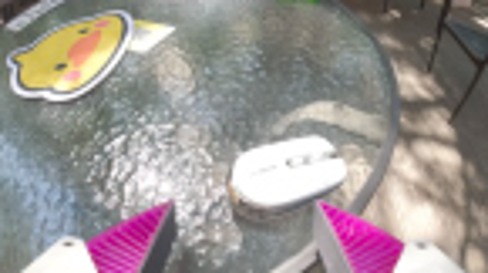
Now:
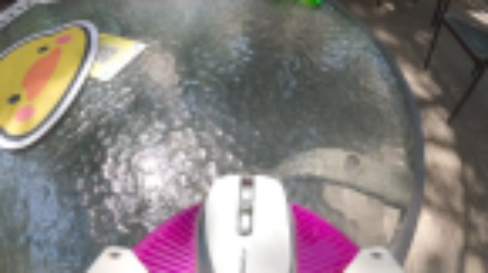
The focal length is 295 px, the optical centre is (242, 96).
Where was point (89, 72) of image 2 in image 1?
[127, 47]
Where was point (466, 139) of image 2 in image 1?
[467, 138]
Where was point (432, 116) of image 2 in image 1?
[434, 115]
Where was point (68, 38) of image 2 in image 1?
[107, 23]
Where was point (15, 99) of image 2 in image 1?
[61, 66]
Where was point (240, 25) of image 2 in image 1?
[252, 18]
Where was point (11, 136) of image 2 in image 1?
[61, 91]
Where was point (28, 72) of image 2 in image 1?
[72, 47]
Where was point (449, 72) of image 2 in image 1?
[452, 75]
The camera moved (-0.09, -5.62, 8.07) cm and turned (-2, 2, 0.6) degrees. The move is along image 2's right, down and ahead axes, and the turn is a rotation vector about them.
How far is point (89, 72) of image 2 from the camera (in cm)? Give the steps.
Match in image 1: (127, 47)
Lens distortion: too large to triangulate
Depth ≈ 31.5 cm
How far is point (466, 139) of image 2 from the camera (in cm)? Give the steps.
Match in image 1: (467, 138)
Lens distortion: too large to triangulate
Depth ≈ 117.8 cm
